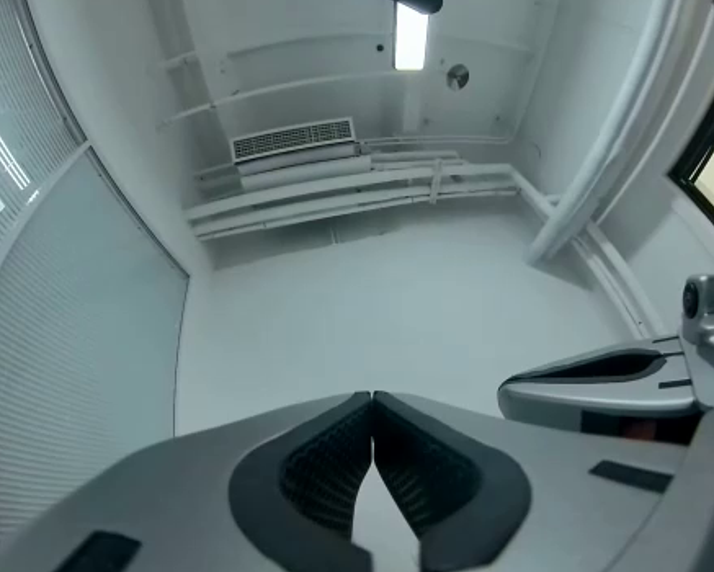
excess range of pixel (458, 147) relative to pixel (159, 350) ... 2.6 ft
deeper object, pixel (164, 290) vs pixel (401, 192) ... pixel (401, 192)
camera-to-pixel (366, 280) distance ... 5.9 ft
pixel (252, 409) distance to camera ... 4.5 ft
depth reading for pixel (254, 188) ... 5.7 ft
